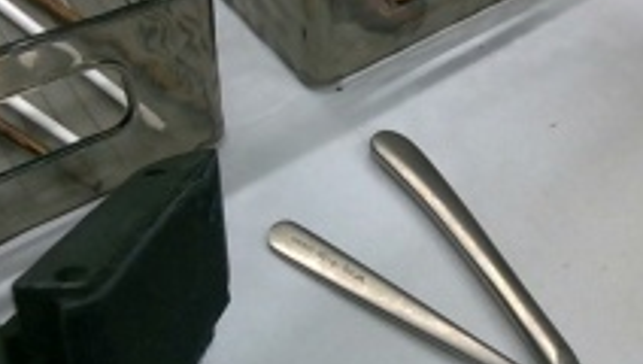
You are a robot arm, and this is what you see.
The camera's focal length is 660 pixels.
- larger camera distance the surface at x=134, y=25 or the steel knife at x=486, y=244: The steel knife at x=486, y=244
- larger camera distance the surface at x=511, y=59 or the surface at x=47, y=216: The surface at x=511, y=59
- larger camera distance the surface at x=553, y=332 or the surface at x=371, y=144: The surface at x=371, y=144
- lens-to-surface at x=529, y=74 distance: 288 millimeters
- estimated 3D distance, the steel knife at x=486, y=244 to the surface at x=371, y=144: 60 millimeters
